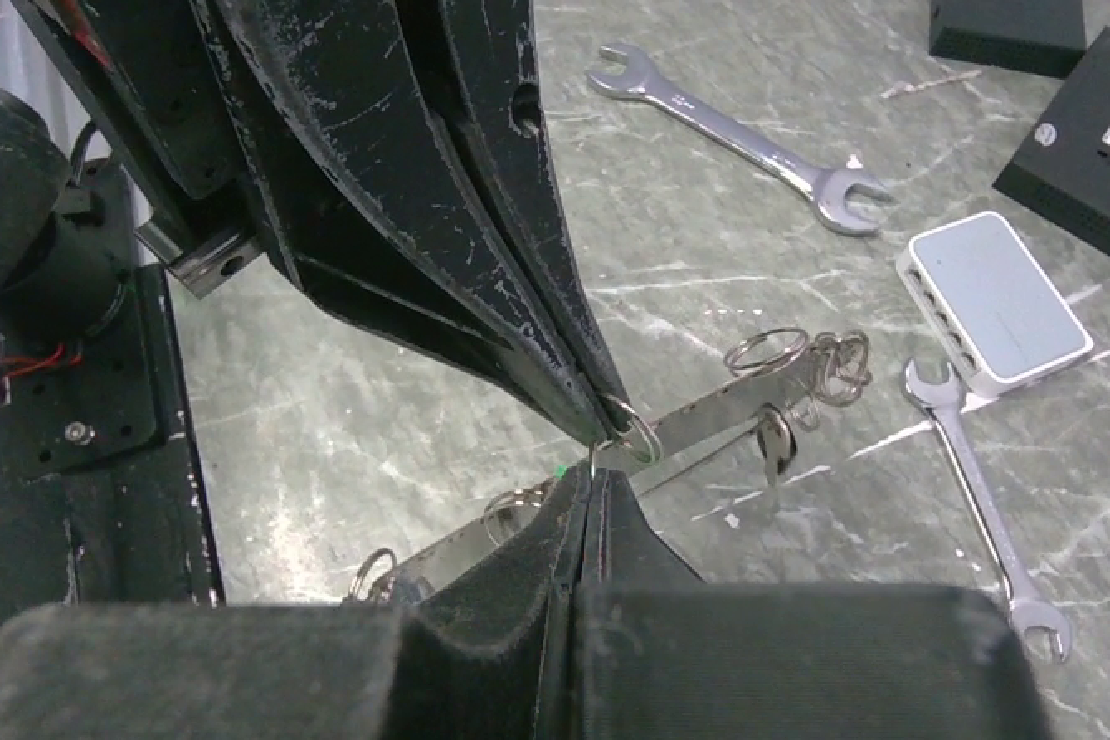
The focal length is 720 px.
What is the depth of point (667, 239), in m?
0.449
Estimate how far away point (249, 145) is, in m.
0.114
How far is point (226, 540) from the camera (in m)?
0.368
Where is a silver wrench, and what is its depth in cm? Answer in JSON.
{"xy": [1034, 614], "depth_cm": 36.5}
